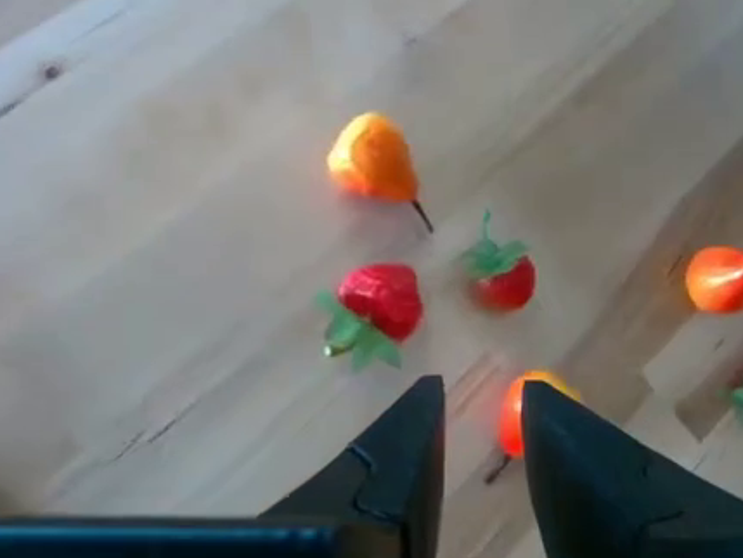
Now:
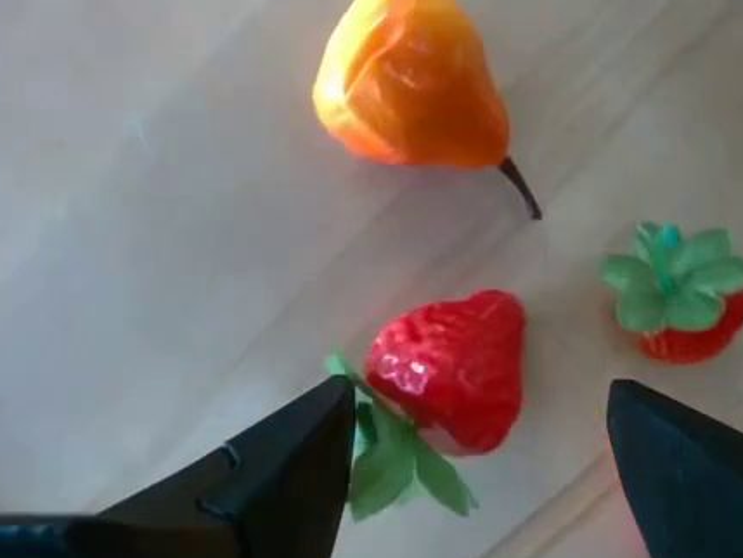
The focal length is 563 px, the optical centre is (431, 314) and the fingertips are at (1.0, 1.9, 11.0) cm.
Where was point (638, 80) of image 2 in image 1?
[482, 171]
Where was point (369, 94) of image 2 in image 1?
[359, 157]
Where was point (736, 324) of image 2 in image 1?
[530, 286]
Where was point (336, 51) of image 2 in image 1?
[346, 138]
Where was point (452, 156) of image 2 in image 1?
[391, 190]
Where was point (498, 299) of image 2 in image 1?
[409, 270]
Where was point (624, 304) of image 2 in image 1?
[471, 268]
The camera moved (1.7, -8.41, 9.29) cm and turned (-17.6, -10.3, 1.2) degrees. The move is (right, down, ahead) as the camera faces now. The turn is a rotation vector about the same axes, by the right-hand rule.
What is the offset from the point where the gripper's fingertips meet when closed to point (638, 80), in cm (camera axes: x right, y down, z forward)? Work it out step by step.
Same point in image 1: (482, 171)
Lens distortion: small
Corrected for the turn = (482, 171) rotated by (17.6, 10.3, -1.2) degrees = (597, -48)
Disparity in y = -48 - 80 = -128 px
Pixels from centre = -48 - 314 = -362 px
Depth = (focal length × move down - pixels from centre × move ahead) / disparity = (563 × (-8.41) - (-362) × 9.29) / (-128) = (-4734.83 - (-3362.98)) / (-128) = -1371.85 / (-128) = 10.7 cm
Right of the camera = (x - centre x) × depth / focal length = (638 - 431) × 10.7 / 563 = 3.9 cm
Down from the camera = (y - centre y) × depth / focal length = (80 - 314) × 10.7 / 563 = -4.4 cm
Offset = (right, down, depth) - fingertips = (3.9, -4.4, 10.7) - (1.0, 1.9, 11.0) = (2.9, -6.3, -0.3) cm
Is that point where the fingertips would close? no
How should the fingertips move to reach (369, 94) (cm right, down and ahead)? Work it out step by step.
Same point in image 1: (359, 157)
Lens distortion: small
Corrected for the turn = (359, 157) rotated by (17.6, 10.3, -1.2) degrees = (453, -51)
Disparity in y = -51 - 94 = -145 px
Pixels from centre = -51 - 314 = -365 px
Depth = (focal length × move down - pixels from centre × move ahead) / disparity = (563 × (-8.41) - (-365) × 9.29) / (-145) = (-4734.83 - (-3390.85)) / (-145) = -1343.98 / (-145) = 9.3 cm
Right of the camera = (x - centre x) × depth / focal length = (369 - 431) × 9.3 / 563 = -1.0 cm
Down from the camera = (y - centre y) × depth / focal length = (94 - 314) × 9.3 / 563 = -3.6 cm
Offset = (right, down, depth) - fingertips = (-1.0, -3.6, 9.3) - (1.0, 1.9, 11.0) = (-2.0, -5.5, -1.7) cm
Is that point where the fingertips would close? no
